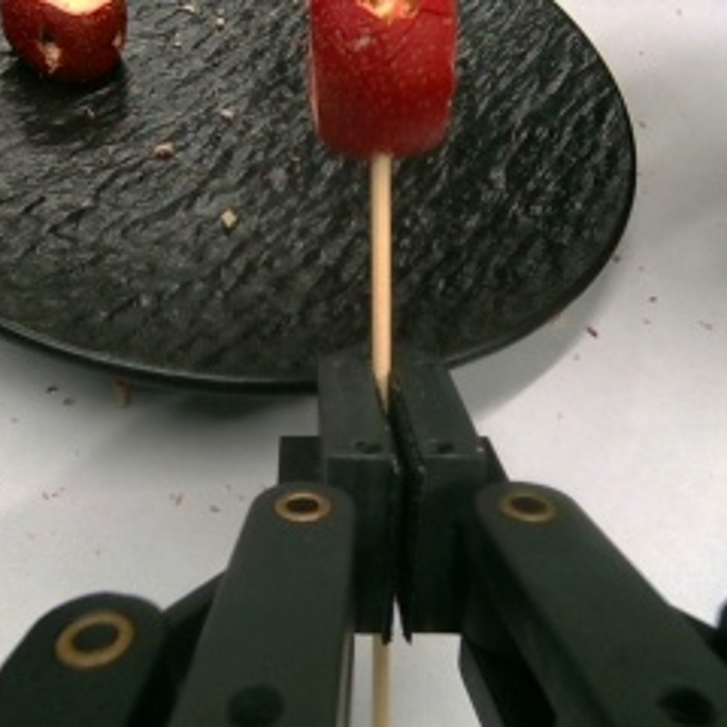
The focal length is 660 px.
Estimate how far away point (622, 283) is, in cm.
17.9
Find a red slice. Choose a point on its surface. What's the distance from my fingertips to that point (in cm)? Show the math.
Where the fingertips would meet: at (365, 407), depth: about 11.4 cm
Red slice: at (383, 46), depth: about 8.4 cm
Forward = object depth - fingertip depth = 8.4 - 11.4 = -3.0 cm
Right of the fingertips: about 0.0 cm
Down from the fingertips: about -4.8 cm
Straight-line distance = sqrt(forward^2 + right^2 + down^2) = sqrt((-3.0)^2 + 0.0^2 + (-4.8)^2) = 5.7 cm
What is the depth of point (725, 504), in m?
0.145
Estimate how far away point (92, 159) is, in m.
0.160
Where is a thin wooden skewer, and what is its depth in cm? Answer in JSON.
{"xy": [383, 162], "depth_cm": 9.2}
